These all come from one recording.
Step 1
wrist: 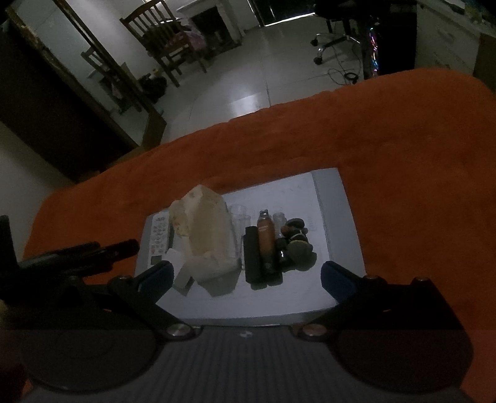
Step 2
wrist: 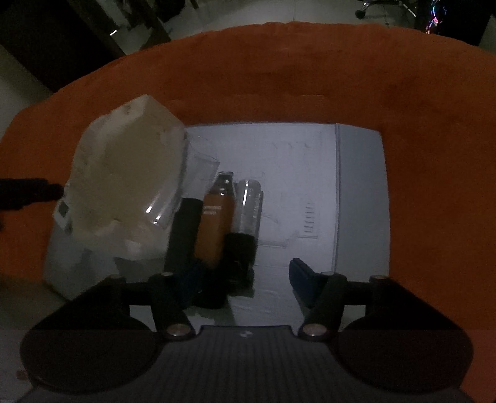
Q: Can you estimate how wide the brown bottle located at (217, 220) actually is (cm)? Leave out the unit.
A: 2.4
